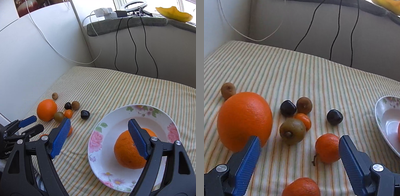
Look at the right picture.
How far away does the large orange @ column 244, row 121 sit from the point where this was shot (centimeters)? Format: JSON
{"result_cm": 13.7}
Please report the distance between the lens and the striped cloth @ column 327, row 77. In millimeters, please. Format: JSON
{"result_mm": 322}
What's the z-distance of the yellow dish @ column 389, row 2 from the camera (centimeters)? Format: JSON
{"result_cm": 39.0}
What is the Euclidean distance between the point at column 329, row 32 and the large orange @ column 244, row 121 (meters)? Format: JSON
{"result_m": 0.437}
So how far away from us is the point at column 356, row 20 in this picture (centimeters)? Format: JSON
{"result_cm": 43.4}
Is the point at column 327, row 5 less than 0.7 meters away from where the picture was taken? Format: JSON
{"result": true}
